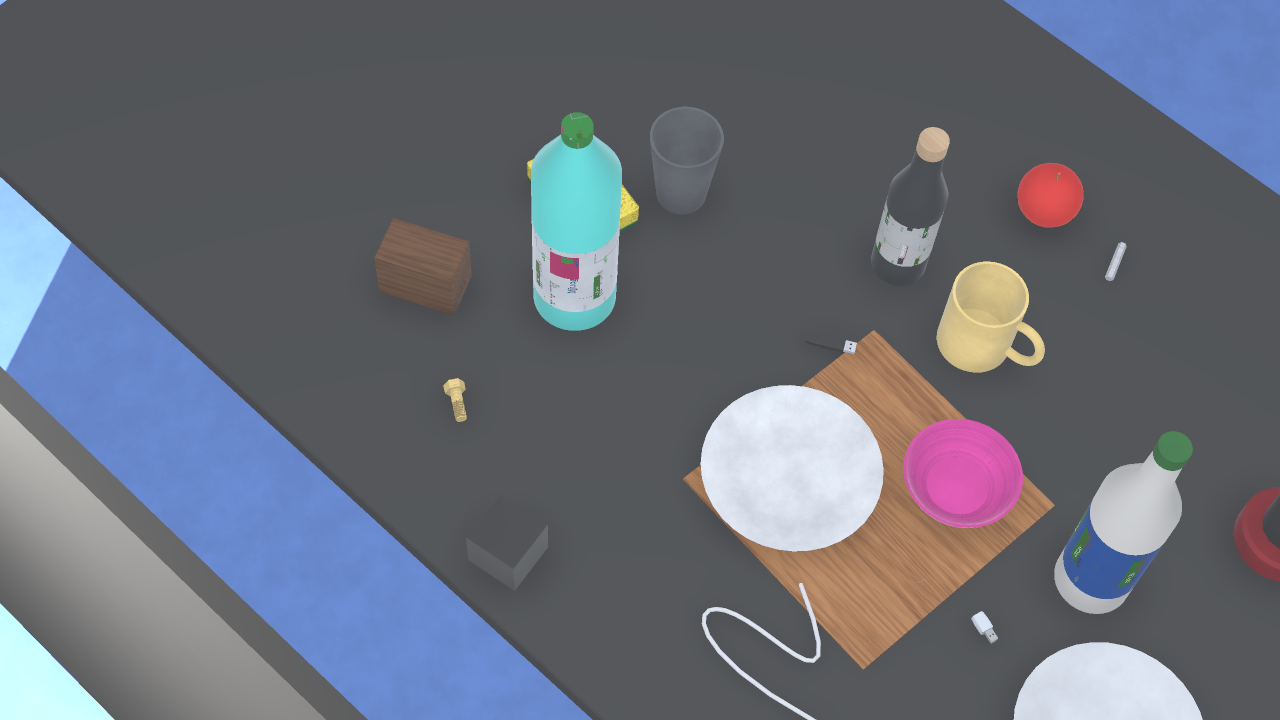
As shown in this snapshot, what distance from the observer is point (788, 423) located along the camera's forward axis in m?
2.026

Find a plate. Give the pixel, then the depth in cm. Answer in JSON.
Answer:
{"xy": [792, 468], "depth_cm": 200.3}

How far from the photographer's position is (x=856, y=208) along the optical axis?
7.092 ft

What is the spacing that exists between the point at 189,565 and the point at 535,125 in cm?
90.4

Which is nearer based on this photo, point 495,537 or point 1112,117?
point 495,537

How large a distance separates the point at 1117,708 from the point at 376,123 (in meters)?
1.006

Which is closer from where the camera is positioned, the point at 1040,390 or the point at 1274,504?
the point at 1274,504

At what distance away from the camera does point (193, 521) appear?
2.883 meters

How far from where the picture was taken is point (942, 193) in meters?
1.989

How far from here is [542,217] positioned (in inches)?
75.08

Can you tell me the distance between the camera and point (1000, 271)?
6.653 ft

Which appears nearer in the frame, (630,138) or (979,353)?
(979,353)

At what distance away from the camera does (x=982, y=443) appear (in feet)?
6.587

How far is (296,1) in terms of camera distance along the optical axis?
2268 mm

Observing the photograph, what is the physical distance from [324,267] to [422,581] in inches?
33.85

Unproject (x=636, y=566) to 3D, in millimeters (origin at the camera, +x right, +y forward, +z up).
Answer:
(-3, 1952, -205)

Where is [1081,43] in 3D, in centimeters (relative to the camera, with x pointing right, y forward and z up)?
(75.3, 336.0, 54.0)

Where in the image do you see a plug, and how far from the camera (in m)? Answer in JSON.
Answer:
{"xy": [984, 626], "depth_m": 1.923}

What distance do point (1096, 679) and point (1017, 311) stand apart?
1.270 feet
